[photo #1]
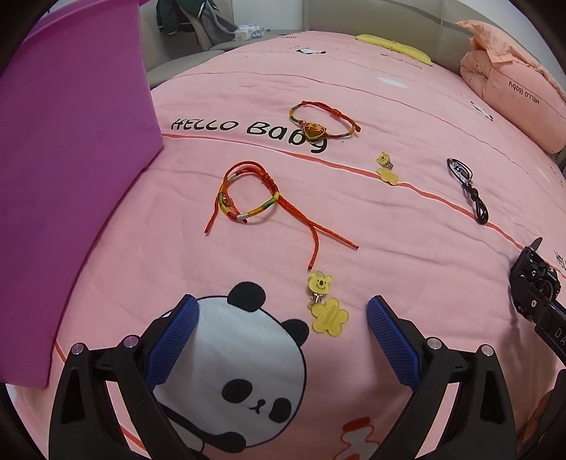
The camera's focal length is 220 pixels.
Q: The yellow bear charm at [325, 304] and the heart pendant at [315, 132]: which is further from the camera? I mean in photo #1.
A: heart pendant
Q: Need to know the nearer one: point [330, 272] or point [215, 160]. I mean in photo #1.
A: point [330, 272]
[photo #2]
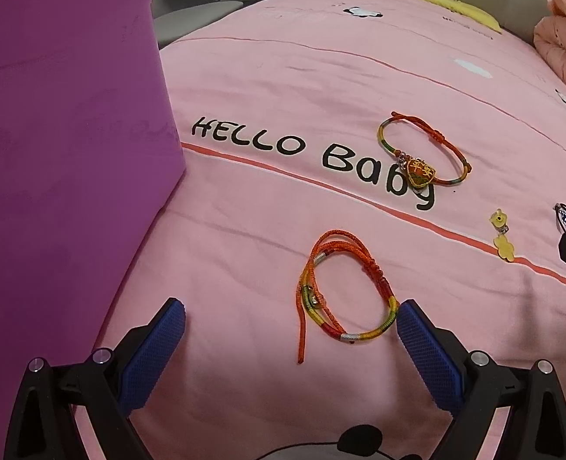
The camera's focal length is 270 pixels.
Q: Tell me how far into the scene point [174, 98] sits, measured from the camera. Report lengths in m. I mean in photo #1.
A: 0.280
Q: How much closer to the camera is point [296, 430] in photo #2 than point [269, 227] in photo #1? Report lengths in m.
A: 0.044
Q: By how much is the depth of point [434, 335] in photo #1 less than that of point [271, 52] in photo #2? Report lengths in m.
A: 0.193
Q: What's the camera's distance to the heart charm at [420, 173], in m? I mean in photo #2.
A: 0.156
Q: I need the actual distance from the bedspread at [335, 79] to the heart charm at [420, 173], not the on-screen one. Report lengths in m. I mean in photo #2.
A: 0.151
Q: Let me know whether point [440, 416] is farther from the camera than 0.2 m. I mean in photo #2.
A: No.
